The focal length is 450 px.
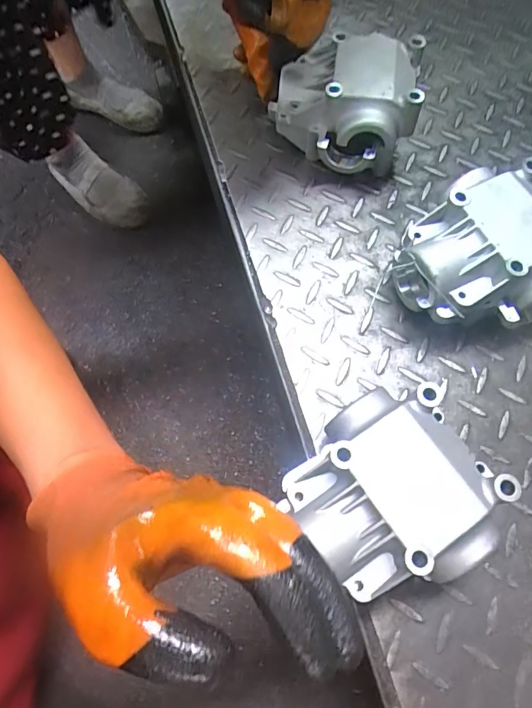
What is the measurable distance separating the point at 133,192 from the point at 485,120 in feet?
1.872

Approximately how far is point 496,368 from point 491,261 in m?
0.106

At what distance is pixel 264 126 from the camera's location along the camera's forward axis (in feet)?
1.817

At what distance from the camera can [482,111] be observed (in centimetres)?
54.2

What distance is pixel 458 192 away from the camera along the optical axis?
0.396m

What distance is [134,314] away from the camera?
756mm

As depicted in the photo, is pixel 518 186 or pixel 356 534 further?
pixel 518 186

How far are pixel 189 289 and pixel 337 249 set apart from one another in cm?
35.1

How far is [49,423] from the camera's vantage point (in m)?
0.271

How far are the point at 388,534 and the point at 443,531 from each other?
0.037 metres

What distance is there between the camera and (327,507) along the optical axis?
31.3 centimetres

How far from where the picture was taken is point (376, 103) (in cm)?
45.1

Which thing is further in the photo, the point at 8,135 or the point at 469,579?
the point at 8,135

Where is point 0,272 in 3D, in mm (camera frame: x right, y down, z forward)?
(-196, -60, 331)

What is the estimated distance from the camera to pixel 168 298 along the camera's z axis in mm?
763

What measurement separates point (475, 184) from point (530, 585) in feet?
1.122

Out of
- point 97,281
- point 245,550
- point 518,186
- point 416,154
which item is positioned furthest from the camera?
point 97,281

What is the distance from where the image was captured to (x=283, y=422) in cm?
66.3

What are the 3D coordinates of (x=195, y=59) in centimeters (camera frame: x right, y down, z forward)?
(-10.2, -42.6, 65.0)

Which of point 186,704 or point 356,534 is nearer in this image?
point 356,534

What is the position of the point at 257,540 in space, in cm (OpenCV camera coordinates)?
(-0.4, 8.5, 20.5)

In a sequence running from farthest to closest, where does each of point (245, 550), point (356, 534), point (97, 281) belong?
point (97, 281) → point (356, 534) → point (245, 550)

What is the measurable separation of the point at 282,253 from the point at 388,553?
306mm
